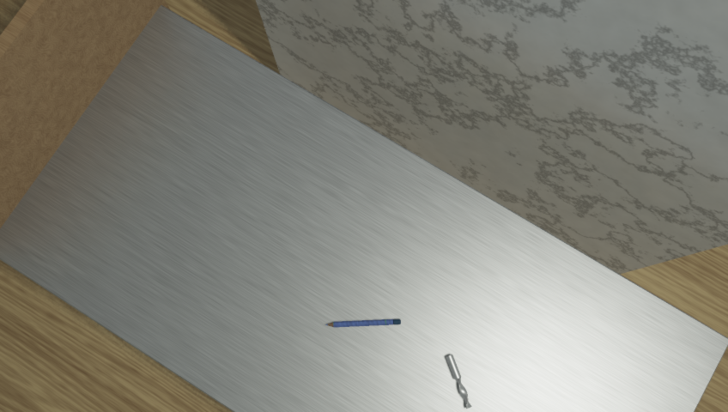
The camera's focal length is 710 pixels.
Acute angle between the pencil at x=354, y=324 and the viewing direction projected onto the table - 90 degrees
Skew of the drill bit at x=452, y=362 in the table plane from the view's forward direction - 18 degrees
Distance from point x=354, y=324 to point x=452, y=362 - 16.7 centimeters
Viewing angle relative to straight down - 11 degrees
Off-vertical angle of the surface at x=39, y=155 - 0 degrees
